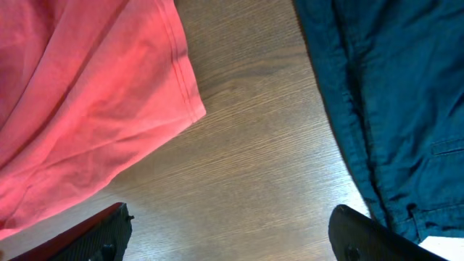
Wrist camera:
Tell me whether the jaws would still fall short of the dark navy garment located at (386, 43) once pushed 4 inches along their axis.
Yes
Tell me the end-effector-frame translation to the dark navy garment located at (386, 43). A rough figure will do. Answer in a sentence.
Shift 15 centimeters to the right, 5 centimeters up and 17 centimeters forward.
